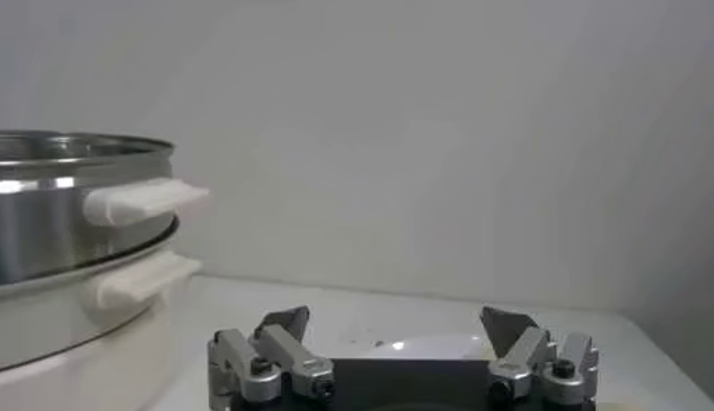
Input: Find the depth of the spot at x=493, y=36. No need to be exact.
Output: 58 centimeters.
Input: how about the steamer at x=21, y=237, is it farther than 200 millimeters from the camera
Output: Yes.
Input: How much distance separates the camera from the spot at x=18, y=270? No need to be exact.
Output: 28 centimeters.
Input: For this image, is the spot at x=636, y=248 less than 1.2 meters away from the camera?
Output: Yes.
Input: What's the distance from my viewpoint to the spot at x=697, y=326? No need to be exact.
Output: 61 centimeters.
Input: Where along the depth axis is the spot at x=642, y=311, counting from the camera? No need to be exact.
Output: 62 centimeters.
